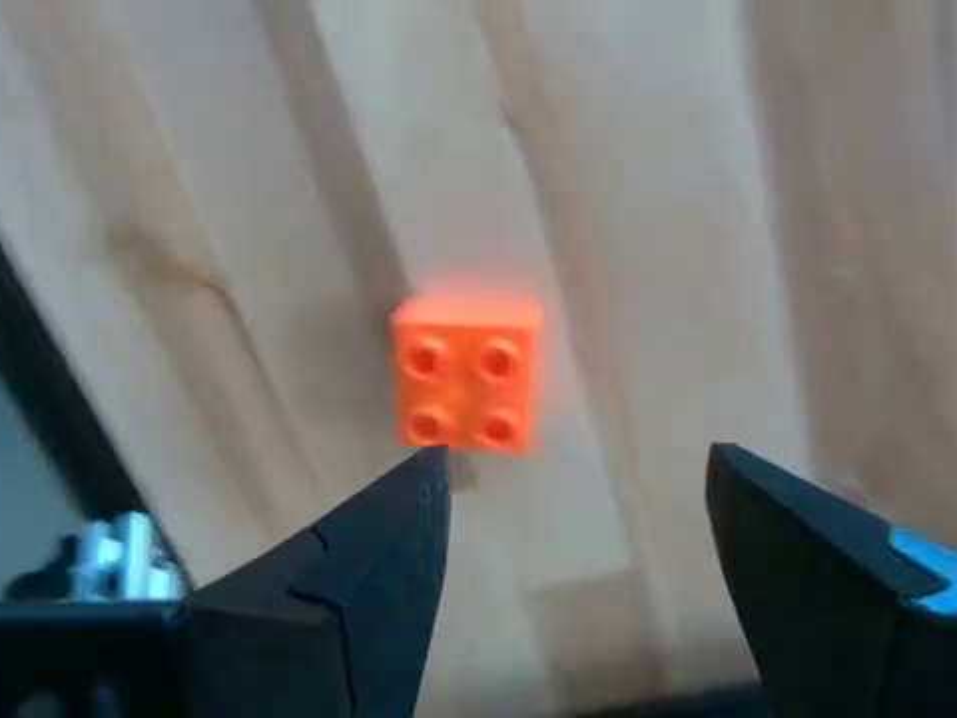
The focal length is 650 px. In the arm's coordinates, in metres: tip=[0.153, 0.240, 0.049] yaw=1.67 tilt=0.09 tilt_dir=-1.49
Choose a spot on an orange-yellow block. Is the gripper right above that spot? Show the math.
Orange-yellow block: at (469, 373)
Where the gripper would land: (588, 349)
Error right in the picture ≈ -0.027 m
Error up in the picture ≈ 0.002 m
Picture right, in the arm's axes = (cos(yaw), sin(yaw)) = (cos(1.67), sin(1.67)) = (-0.099, 0.995)
Picture up, in the arm's axes = (-sin(yaw), cos(yaw)) = (-0.995, -0.099)
Move = error right × picture right + error up × picture up = -0.027 × (-0.099, 0.995) + 0.002 × (-0.995, -0.099) = (0.001, -0.027) m
Target = tip + move = (0.153, 0.240) + (0.001, -0.027) = (0.154, 0.213) m
Distance to move = √(0.001² + (-0.027)²) = 0.027 m
Lined up (within 0.02 m)? 0.027 ≥ 0.02, so no
